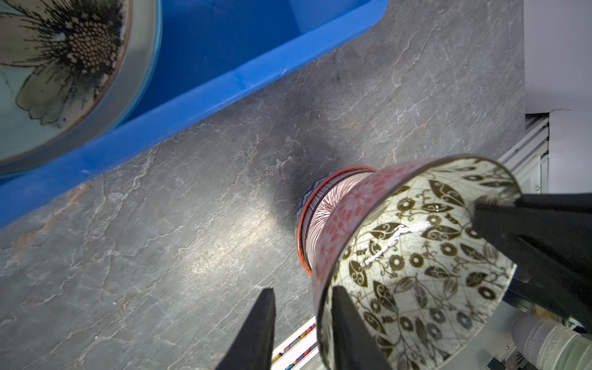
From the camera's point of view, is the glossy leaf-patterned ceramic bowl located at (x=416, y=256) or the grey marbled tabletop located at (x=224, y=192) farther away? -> the grey marbled tabletop
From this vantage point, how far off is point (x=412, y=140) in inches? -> 11.4 inches
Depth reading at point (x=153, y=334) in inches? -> 8.3 inches
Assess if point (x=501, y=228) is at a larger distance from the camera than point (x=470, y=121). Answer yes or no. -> no
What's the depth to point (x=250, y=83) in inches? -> 4.2 inches
